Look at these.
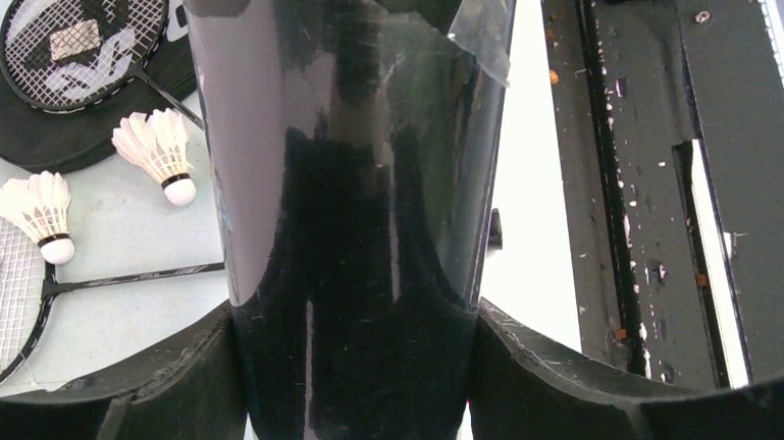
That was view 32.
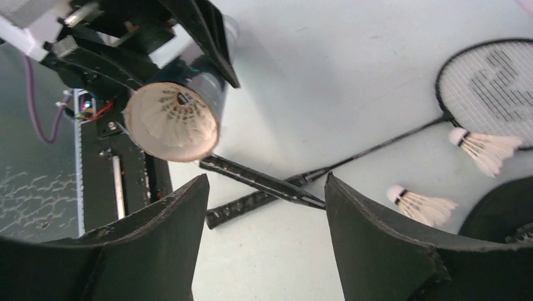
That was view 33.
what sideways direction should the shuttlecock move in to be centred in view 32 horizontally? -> Right
